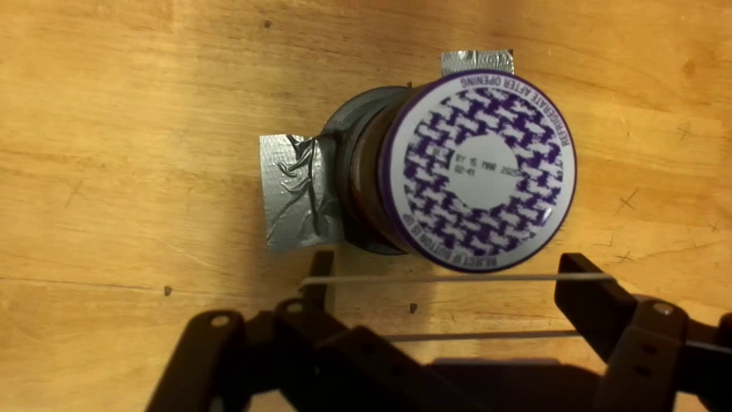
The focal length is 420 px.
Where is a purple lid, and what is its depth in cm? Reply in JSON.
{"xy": [478, 161], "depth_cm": 13.4}
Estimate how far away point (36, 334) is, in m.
0.248
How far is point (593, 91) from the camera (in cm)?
28.5
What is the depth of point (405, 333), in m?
0.282
